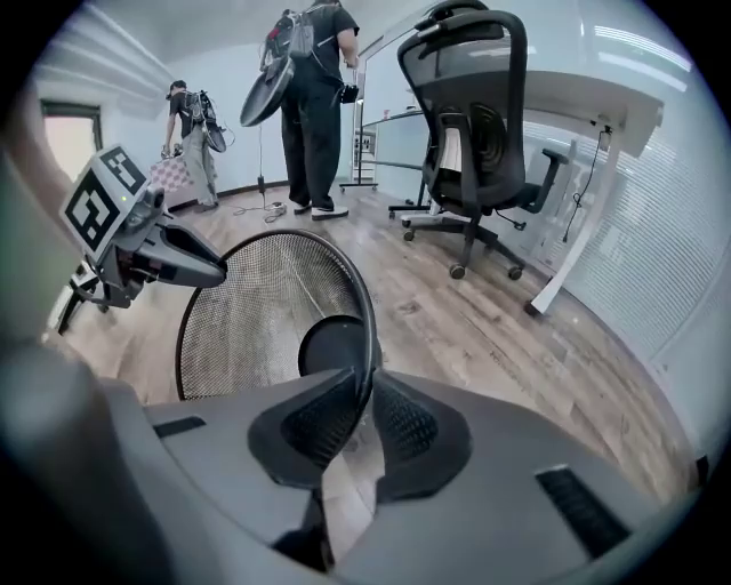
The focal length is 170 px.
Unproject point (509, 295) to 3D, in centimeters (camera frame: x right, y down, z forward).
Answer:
(64.3, 4.0, 64.4)

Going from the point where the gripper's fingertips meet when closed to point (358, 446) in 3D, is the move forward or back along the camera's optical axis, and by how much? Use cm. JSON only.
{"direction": "forward", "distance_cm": 15.3}

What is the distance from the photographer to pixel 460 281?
2.298 ft

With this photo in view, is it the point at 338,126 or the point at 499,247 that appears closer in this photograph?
the point at 499,247

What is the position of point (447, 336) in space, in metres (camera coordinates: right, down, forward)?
(0.239, 0.148, 0.473)

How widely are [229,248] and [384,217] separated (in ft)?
3.677

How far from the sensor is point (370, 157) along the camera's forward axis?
2.355 metres

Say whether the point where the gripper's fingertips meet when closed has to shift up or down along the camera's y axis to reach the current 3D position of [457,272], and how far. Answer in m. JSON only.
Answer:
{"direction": "up", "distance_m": 0.114}

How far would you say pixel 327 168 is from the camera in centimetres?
103.4

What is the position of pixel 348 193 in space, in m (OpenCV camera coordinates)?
(-0.233, -1.234, 2.125)

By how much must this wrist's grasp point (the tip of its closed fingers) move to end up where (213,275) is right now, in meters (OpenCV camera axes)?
(-0.169, -0.065, 0.053)

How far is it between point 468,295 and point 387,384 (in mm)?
670

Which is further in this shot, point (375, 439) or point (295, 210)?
point (295, 210)

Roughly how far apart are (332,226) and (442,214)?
2.787 feet

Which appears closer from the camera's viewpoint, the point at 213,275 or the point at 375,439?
the point at 213,275

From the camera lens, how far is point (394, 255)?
0.840 meters

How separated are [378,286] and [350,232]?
0.539m

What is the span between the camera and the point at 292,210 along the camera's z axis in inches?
55.62

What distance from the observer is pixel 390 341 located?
0.456 m

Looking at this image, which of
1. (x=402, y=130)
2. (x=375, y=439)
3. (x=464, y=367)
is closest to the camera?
(x=375, y=439)

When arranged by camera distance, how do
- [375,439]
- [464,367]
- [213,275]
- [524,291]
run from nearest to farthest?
1. [213,275]
2. [375,439]
3. [464,367]
4. [524,291]

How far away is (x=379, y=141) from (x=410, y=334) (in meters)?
2.606

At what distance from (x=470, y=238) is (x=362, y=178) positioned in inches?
98.49

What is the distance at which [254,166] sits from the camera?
7.668 ft

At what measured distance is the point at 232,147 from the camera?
1958mm

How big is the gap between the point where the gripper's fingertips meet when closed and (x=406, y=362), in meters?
0.347

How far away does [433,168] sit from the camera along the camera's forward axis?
0.680 m
